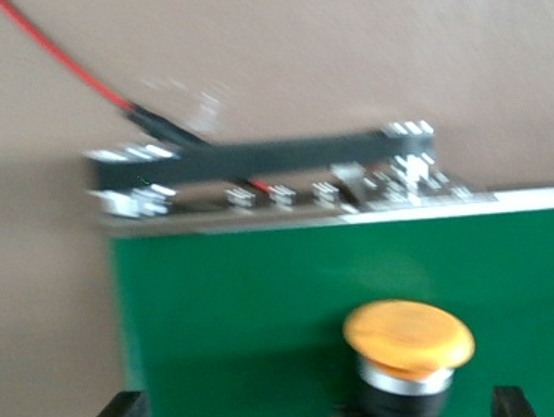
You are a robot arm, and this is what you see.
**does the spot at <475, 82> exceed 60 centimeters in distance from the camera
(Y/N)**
N

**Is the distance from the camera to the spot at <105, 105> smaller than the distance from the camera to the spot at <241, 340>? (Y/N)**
N

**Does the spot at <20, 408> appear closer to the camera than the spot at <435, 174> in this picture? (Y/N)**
N

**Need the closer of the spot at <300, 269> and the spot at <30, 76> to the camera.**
spot at <300, 269>

